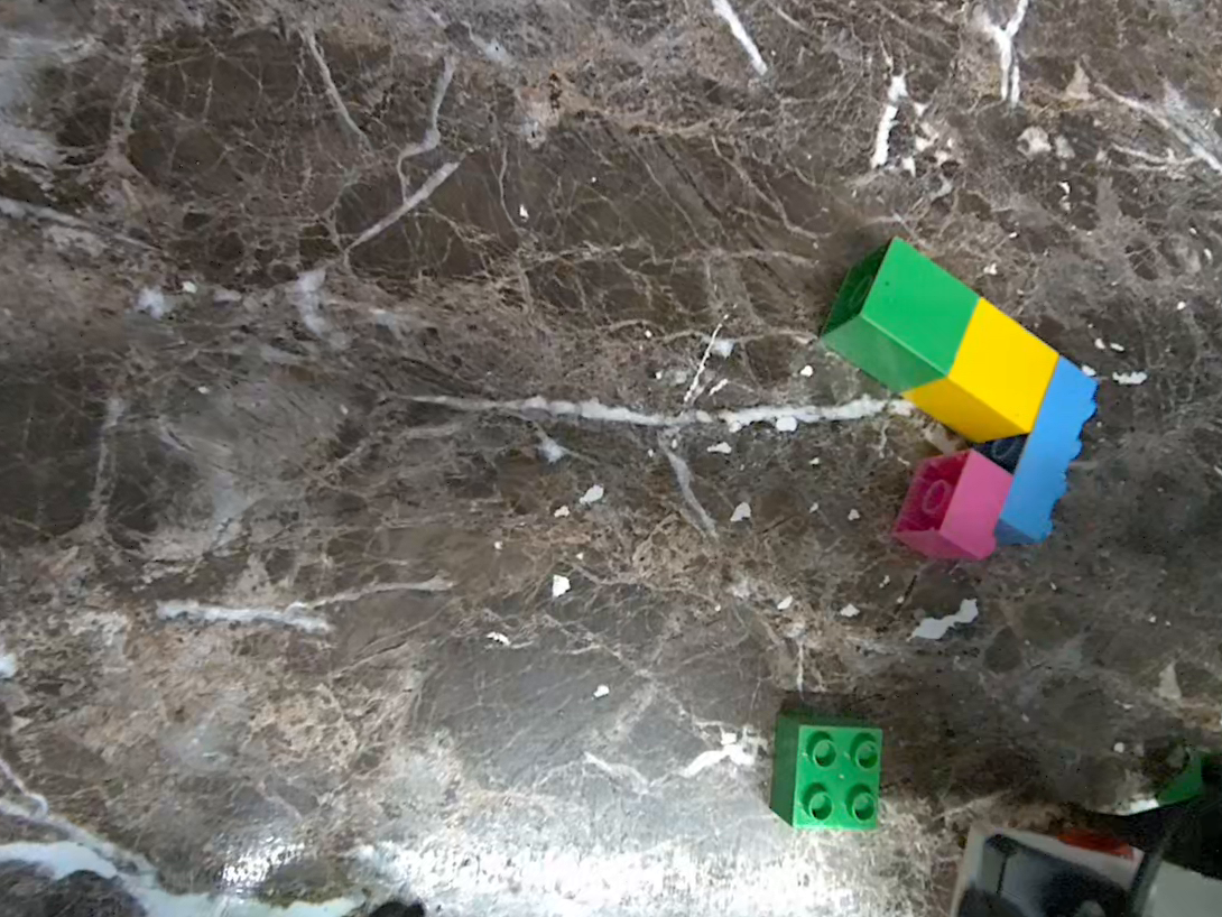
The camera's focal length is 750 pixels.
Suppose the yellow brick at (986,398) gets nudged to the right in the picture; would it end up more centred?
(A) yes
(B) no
B
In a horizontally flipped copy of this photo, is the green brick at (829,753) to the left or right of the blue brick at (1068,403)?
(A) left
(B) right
B
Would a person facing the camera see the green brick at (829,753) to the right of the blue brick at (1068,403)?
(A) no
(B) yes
B
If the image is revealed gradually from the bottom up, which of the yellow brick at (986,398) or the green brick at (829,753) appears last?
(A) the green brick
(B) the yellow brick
B
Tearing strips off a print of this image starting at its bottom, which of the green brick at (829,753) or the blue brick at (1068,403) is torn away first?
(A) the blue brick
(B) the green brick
B
